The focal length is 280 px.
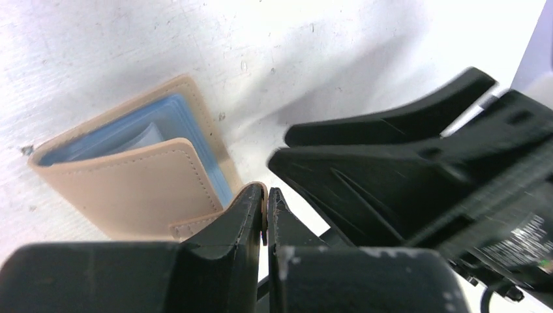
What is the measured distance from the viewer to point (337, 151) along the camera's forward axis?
5.62 inches

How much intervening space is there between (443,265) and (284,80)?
169mm

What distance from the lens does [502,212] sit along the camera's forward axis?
119mm

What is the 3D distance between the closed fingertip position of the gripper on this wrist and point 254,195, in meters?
0.024

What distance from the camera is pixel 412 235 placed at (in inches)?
5.37

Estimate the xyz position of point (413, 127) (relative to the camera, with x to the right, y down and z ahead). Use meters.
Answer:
(0.083, -0.020, 0.169)

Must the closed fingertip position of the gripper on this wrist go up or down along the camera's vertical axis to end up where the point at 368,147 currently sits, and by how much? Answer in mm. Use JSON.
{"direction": "up", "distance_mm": 23}

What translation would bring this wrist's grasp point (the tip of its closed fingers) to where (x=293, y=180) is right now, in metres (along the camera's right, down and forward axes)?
(0.015, -0.005, 0.007)

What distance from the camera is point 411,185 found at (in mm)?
133

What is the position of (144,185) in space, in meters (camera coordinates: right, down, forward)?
(-0.058, 0.011, 0.125)

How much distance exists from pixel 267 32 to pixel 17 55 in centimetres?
11.6

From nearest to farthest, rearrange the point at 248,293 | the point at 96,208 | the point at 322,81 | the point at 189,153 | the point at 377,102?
1. the point at 248,293
2. the point at 189,153
3. the point at 96,208
4. the point at 322,81
5. the point at 377,102

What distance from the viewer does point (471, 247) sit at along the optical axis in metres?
0.132

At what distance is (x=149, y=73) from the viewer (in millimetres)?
138

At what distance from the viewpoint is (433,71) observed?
0.961ft

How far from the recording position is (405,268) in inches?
1.22

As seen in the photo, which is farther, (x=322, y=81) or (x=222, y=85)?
(x=322, y=81)

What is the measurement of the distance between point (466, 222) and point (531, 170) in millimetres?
33

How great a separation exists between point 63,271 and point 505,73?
0.552 meters

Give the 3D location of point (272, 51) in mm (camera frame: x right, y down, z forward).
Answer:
(-1, -66, 172)

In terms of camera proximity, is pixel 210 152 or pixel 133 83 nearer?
pixel 133 83

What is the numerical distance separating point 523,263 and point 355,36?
17.0 cm

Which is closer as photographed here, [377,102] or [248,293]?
[248,293]

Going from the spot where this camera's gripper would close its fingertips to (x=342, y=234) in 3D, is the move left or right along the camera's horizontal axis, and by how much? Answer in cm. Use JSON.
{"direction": "right", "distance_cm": 4.2}

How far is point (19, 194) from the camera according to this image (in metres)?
0.130

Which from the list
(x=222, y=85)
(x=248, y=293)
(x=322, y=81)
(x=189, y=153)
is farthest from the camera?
(x=322, y=81)

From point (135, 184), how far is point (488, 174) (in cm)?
15.0
